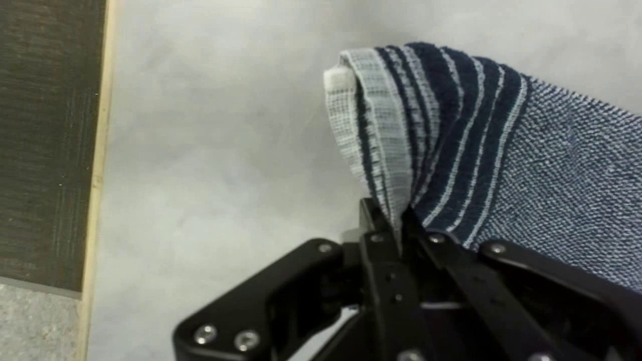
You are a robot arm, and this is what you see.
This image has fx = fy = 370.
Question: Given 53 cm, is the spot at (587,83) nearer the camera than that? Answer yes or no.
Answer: yes

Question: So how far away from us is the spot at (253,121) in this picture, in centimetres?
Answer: 28.1 cm

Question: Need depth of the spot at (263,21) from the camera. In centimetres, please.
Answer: 27.1 cm

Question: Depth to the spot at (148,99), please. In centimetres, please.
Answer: 28.2 cm

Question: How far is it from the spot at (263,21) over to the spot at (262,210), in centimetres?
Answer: 14.2 cm

